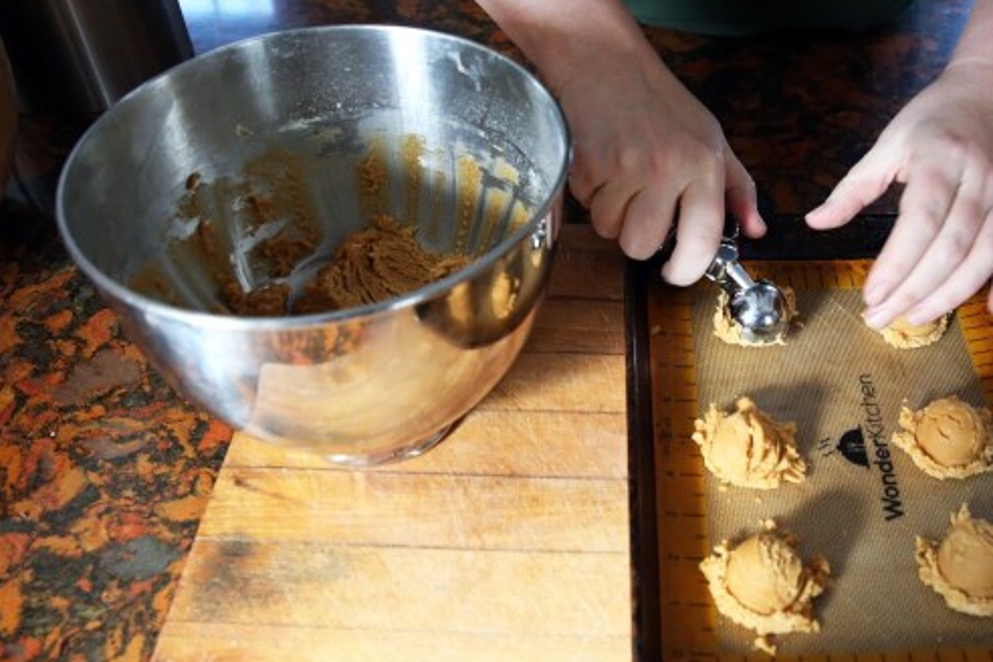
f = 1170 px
> Set the gripper width for the dough ball located at <765, 584>: how wide is it?
A. 6 centimetres B. 2 centimetres C. 10 centimetres D. 3 centimetres
A
> How far away from the viewer does the metal scoop sit?
A. 63 centimetres B. 22 centimetres C. 38 centimetres
A
